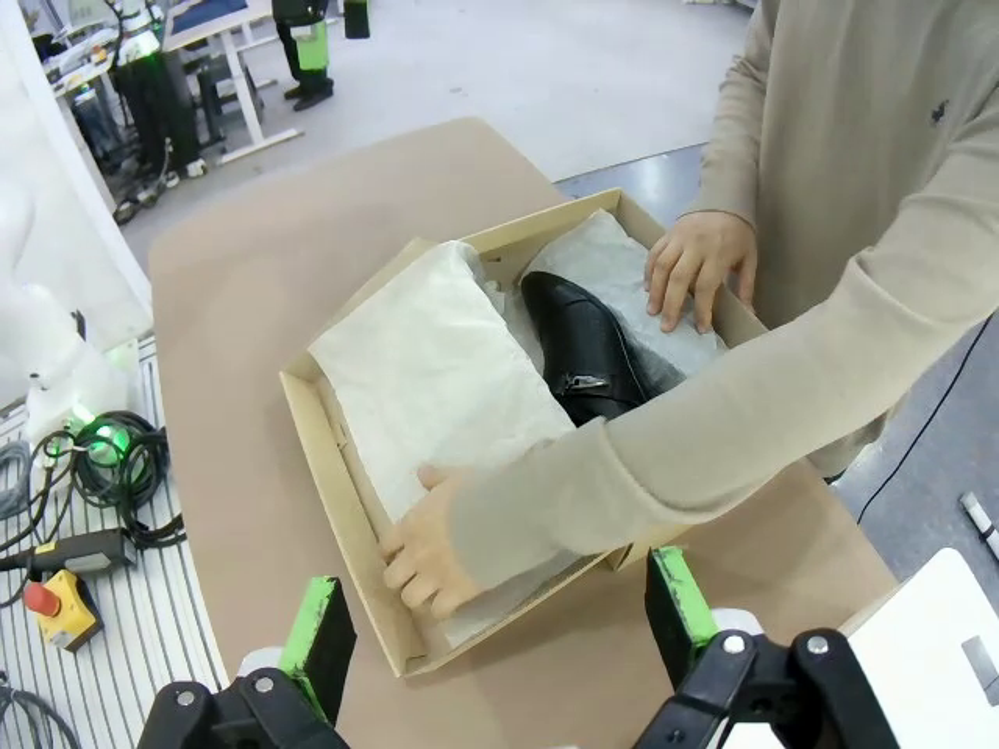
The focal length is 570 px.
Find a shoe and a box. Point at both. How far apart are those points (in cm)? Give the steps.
Shoe: at (590, 373), depth ≈ 44.2 cm
Box: at (355, 514), depth ≈ 48.0 cm
Difference in the image plane ≈ 23.1 cm
Depth difference = 48.0 - 44.2 = 3.8 cm
Total distance = √(difference in the image plane² + depth difference²) = √(23.1² + 3.8²) = 23.4 cm
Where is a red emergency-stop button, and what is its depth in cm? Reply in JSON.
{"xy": [42, 601], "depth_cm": 49.0}
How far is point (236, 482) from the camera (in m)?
0.56
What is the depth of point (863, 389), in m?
0.28
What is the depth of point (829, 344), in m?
0.28
